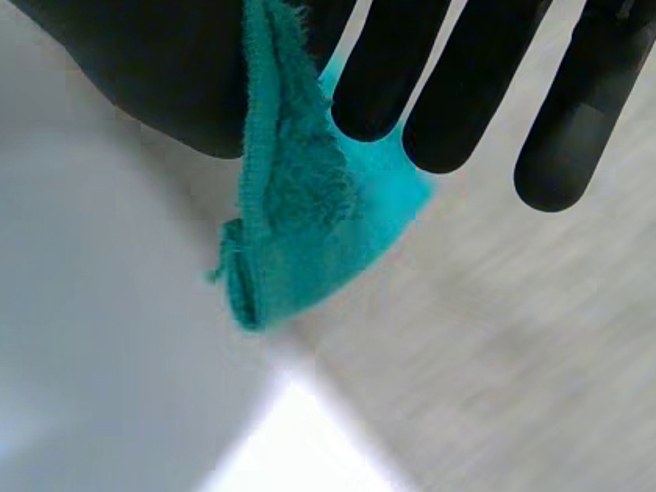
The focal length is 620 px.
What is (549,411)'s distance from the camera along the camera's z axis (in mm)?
535

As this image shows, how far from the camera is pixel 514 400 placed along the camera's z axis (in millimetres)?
545

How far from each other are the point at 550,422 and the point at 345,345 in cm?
19.5

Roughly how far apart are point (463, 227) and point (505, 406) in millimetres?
162

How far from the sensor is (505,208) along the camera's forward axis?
534 millimetres

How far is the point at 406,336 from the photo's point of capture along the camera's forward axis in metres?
0.579

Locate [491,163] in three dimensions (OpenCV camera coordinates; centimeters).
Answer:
(14.4, -7.3, 53.3)

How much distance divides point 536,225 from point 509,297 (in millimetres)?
67

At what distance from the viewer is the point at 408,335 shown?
57.9cm

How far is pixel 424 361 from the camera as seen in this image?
1.886 ft

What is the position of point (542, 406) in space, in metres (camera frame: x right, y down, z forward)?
(0.186, 0.139, 0.537)

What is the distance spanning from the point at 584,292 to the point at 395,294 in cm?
16.7

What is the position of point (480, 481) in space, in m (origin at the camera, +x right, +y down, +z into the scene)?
(0.136, 0.210, 0.561)

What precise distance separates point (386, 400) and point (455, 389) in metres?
0.067

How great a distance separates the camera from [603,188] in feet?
1.614

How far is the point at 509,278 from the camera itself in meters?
0.538

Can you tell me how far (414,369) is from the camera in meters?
0.579

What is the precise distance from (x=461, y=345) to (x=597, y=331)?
11.7 centimetres
